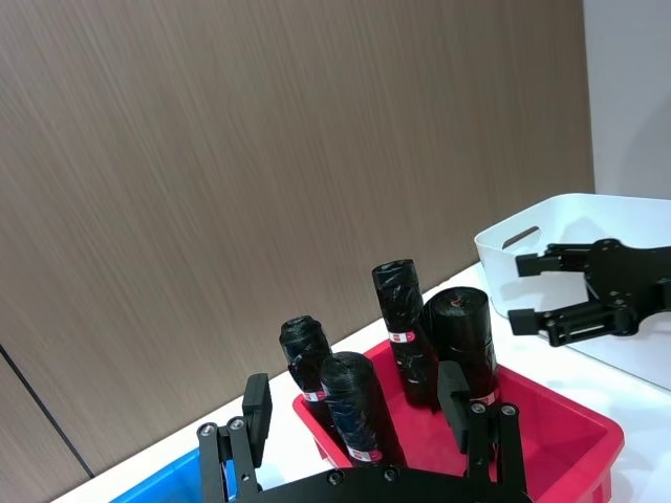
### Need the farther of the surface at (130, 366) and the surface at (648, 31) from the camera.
the surface at (648, 31)

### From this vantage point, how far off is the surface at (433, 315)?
33.9 cm

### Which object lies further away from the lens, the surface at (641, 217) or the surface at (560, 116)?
the surface at (560, 116)

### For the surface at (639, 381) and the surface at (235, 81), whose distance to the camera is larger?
the surface at (235, 81)

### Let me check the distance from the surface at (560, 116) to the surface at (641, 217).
31.9 cm

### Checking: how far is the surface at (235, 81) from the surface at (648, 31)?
67.3 cm

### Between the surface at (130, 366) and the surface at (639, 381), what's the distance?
57.1 cm

